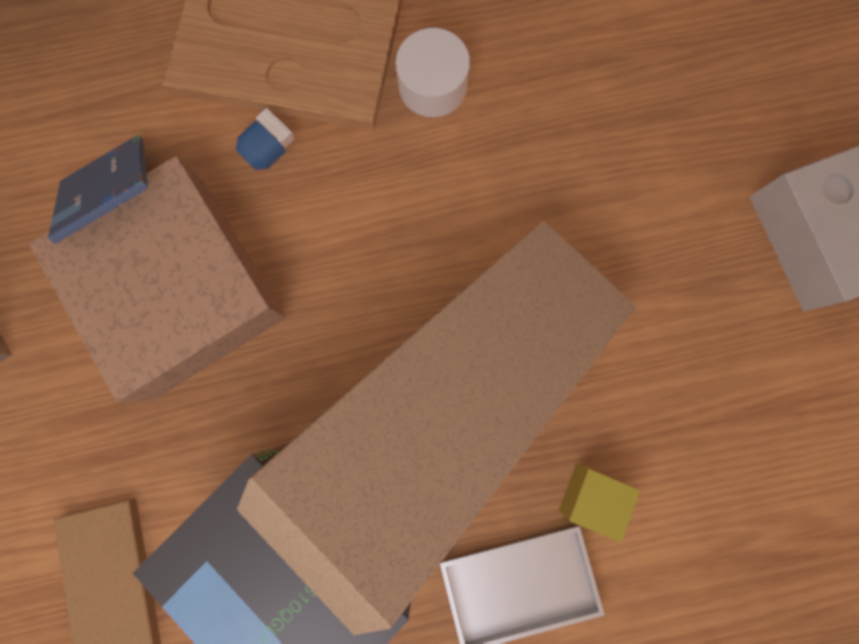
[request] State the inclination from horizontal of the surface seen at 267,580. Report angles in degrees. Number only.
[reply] 0
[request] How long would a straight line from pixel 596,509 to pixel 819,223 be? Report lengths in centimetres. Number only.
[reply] 19.8
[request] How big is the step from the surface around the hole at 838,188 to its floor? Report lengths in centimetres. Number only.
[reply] 0.4
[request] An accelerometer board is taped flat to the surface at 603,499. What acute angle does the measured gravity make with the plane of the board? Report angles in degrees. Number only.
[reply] 90
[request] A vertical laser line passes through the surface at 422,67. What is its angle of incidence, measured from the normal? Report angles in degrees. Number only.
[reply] 0
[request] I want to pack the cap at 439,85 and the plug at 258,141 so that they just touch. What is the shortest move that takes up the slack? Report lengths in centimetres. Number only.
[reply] 7.2
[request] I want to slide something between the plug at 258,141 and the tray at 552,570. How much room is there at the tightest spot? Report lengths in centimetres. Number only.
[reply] 25.6
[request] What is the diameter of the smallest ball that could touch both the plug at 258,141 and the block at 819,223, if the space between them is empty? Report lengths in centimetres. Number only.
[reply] 28.4
